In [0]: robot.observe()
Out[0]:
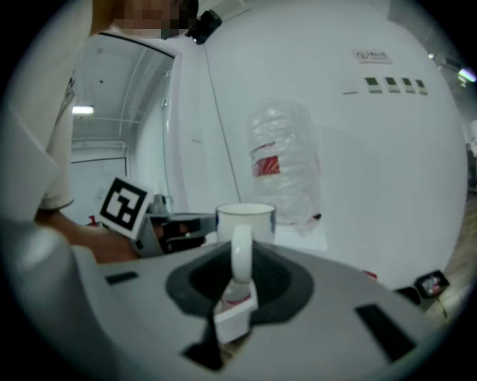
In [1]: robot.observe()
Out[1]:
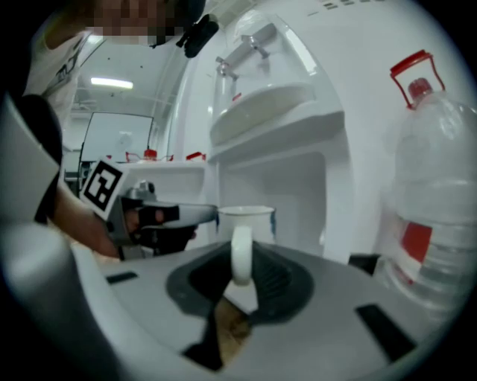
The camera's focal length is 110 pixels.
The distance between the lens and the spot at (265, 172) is 38 cm.
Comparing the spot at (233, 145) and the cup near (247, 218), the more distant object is the spot at (233, 145).
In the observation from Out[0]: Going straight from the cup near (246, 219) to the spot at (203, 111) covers 98 cm.
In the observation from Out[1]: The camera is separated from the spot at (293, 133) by 15 cm.
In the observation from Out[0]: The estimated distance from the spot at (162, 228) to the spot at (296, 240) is 35 cm.
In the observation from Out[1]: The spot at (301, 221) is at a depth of 30 cm.
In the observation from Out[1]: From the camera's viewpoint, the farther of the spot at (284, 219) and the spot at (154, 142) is the spot at (154, 142).
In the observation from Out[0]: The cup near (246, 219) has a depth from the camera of 11 cm.
